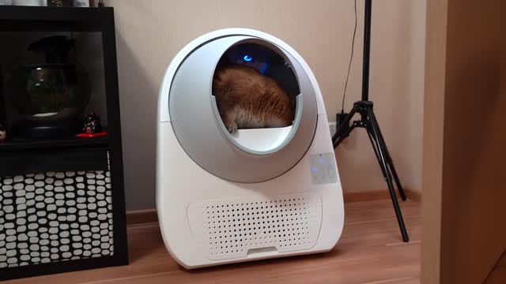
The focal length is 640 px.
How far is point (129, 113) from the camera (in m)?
2.12
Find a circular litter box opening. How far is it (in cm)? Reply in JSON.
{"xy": [256, 97], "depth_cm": 183.4}
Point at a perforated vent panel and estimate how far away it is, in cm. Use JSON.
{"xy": [257, 224], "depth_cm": 175.2}
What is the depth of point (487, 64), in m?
1.21
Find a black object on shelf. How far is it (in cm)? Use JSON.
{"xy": [49, 91], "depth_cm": 176.8}
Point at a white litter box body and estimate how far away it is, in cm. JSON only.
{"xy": [242, 166], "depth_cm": 171.9}
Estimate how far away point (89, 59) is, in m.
2.05
